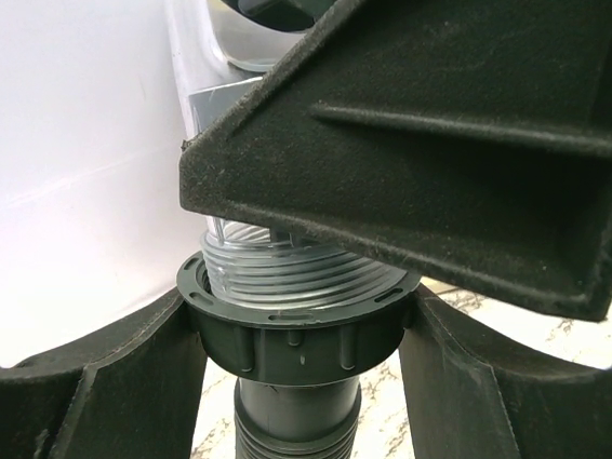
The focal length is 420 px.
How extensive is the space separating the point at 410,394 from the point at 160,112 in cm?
62.9

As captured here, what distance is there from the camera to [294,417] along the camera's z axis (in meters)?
0.117

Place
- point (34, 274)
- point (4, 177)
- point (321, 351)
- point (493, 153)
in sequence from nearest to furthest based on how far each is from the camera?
point (493, 153)
point (321, 351)
point (4, 177)
point (34, 274)

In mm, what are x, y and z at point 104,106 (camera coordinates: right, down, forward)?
(-281, -172, 597)

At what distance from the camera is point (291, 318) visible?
94 mm

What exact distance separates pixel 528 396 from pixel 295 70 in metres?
0.060

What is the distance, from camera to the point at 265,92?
0.076 metres

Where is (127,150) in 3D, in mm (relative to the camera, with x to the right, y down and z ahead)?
(-265, -117, 636)

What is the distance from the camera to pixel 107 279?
26.77 inches

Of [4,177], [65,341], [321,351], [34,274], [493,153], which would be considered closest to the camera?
[493,153]

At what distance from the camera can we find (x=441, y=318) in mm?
99

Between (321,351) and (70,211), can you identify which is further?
(70,211)

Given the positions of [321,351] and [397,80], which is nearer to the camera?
[397,80]

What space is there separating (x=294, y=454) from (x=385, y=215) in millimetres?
85

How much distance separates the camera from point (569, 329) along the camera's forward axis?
0.546 metres

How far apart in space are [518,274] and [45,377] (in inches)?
2.79

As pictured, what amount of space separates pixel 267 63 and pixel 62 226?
62.8 cm

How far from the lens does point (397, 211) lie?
0.073m

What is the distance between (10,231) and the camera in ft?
1.888

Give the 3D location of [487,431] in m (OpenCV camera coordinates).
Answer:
(0.027, 0.031, 0.063)

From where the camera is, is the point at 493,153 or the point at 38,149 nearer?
the point at 493,153

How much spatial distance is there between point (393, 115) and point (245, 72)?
3.5 centimetres

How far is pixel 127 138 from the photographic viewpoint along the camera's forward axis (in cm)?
63.1
